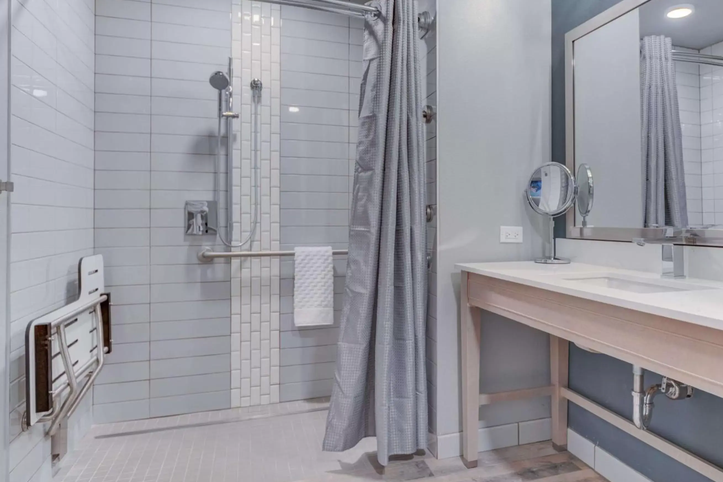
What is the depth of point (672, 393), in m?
1.451
